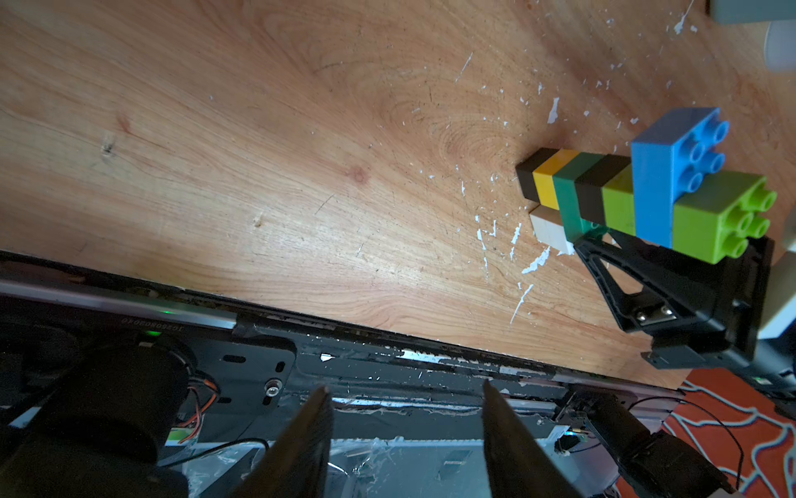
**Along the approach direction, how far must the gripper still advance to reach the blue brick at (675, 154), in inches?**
Around 3.0 inches forward.

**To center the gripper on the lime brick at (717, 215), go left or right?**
It's right for the lime brick at (717, 215).

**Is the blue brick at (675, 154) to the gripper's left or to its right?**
Right, as far as I can tell.

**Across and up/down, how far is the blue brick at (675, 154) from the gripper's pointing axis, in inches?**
It's 5.2 inches right and 2.4 inches up in the gripper's frame.

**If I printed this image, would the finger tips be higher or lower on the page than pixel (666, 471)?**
In the image, the finger tips appear higher than pixel (666, 471).

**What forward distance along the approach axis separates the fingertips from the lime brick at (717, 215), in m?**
Looks like 0.060 metres.

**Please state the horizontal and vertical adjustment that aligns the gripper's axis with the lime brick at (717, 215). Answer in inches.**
To center the lime brick at (717, 215) on the tool axis, the gripper moves 5.8 inches right and 1.5 inches up.

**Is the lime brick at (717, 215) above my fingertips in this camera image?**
Yes.

